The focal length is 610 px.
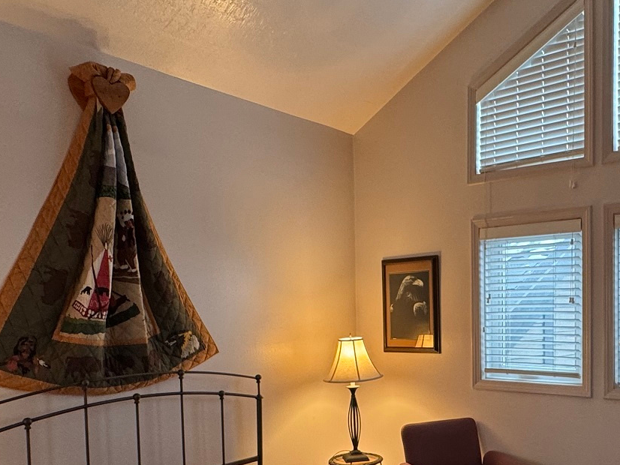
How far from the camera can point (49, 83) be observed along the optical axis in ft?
10.4

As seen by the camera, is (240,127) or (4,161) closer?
(4,161)

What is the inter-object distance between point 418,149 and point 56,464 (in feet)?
9.05

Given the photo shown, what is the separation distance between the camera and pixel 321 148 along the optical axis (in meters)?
4.36

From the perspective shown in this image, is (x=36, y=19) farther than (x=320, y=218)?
No

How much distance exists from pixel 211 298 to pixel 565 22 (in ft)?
8.35

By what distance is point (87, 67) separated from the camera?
3162 millimetres

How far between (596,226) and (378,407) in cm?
195

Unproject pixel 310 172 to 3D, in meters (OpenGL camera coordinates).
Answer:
(0.05, 0.36, -4.26)

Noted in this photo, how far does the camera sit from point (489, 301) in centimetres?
369

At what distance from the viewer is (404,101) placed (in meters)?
4.27

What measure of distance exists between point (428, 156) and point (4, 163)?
233 centimetres

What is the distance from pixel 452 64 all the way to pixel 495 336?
174cm

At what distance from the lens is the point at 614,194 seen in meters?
3.18

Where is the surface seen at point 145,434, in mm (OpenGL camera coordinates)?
(-817, -1058, -3212)

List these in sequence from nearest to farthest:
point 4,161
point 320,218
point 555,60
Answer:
point 4,161, point 555,60, point 320,218

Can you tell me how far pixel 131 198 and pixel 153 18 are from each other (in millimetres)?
841

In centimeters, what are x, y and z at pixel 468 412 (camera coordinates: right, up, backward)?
(101, -115, -367)

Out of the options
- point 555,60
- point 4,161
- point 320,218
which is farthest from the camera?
point 320,218

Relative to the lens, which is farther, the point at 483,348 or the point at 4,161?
the point at 483,348

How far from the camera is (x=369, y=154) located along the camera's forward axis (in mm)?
4451

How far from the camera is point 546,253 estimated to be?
136 inches

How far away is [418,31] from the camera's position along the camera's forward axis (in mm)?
3914
